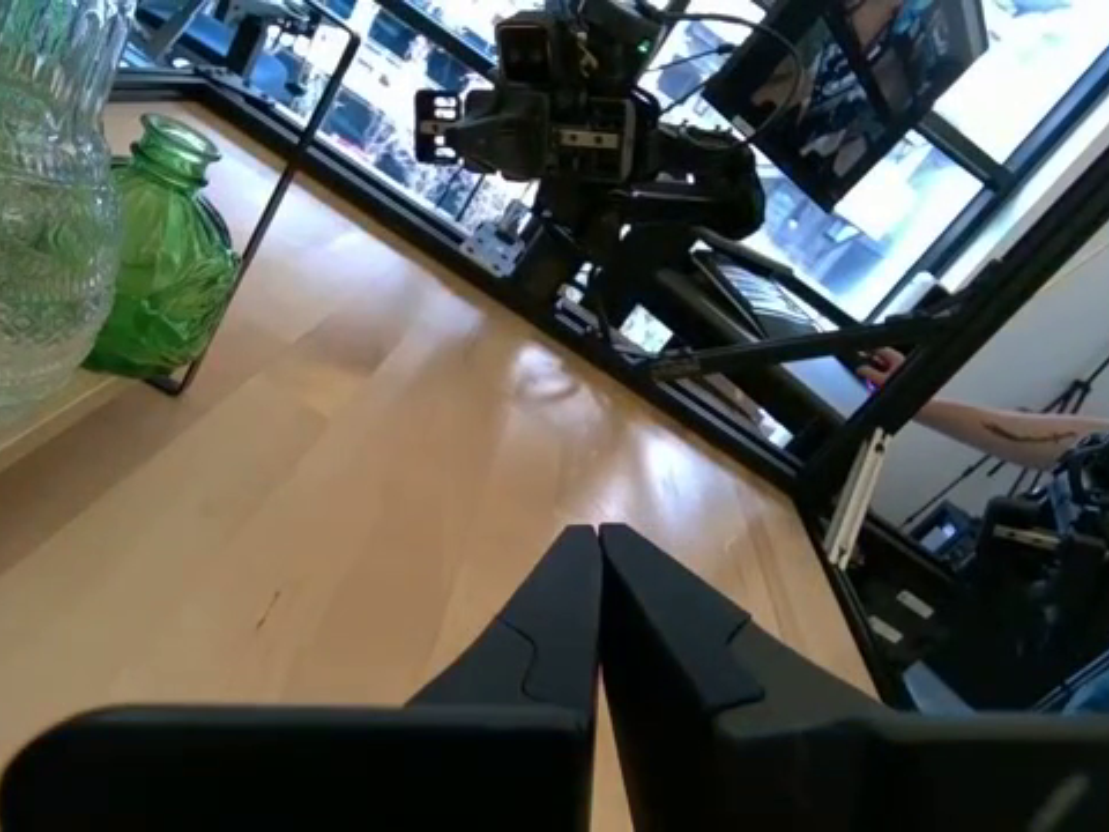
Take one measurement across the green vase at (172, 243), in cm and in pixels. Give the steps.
Actual span ≈ 8.7 cm
Edge pixels: (153, 375), (189, 128)
Apparent span = sqrt((189 - 153)^2 + (375 - 128)^2) = 250 px
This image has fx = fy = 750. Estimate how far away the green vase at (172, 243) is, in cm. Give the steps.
Distance = focal length * actual span / apparent span = 750 * 8.7 / 250 = 26.1 cm
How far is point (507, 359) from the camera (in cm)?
60.9
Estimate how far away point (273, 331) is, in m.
0.431
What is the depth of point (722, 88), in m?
1.113
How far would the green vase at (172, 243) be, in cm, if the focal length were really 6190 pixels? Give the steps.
Distance = focal length * actual span / apparent span = 6190 * 8.7 / 250 = 215.4 cm
